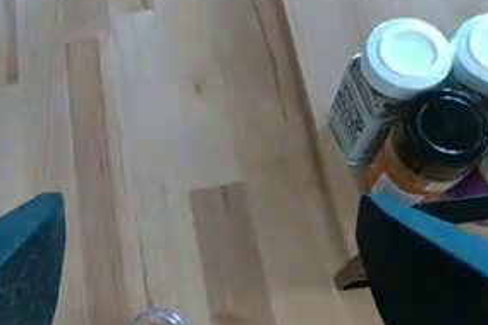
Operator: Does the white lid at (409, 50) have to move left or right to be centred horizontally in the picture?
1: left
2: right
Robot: 1
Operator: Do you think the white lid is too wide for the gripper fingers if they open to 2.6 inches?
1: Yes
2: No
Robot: 2
